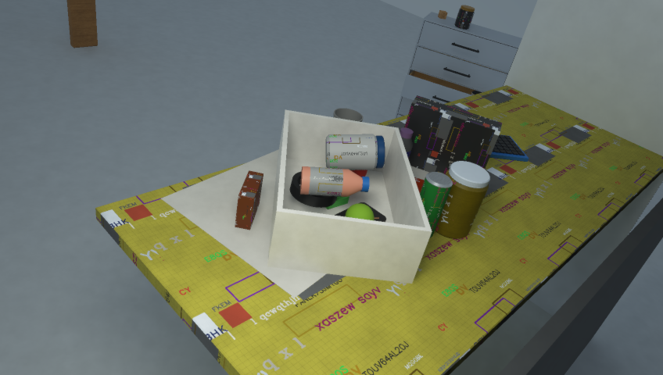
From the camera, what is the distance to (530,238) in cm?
111.4

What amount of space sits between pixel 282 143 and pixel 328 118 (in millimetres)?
176

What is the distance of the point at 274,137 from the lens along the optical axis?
2913mm

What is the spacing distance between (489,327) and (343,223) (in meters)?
0.306

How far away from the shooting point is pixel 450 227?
103.7 centimetres

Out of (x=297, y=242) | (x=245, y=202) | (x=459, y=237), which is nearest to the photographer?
(x=297, y=242)

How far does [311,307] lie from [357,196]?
1.149 feet

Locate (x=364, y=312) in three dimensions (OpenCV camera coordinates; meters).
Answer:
(0.054, 0.205, 0.837)

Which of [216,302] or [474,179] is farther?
[474,179]

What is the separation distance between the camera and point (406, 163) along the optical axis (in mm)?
1034

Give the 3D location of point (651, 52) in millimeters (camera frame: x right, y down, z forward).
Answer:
(1009, -425, 1614)

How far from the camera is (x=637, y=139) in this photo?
171.0cm

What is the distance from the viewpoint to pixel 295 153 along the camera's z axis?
1185 millimetres

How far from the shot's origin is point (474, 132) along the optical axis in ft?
3.891

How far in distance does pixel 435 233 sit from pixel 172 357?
99.8cm

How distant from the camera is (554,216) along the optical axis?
121.6cm

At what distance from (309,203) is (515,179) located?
24.44 inches

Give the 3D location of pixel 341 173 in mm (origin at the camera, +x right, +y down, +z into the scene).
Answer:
(19, -27, 972)

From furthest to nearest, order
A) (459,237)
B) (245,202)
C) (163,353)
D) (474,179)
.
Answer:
(163,353) > (459,237) > (474,179) > (245,202)

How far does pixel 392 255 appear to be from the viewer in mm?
879

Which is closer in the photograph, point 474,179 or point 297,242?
point 297,242

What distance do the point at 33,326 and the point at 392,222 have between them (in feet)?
4.078

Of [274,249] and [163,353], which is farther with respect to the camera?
[163,353]
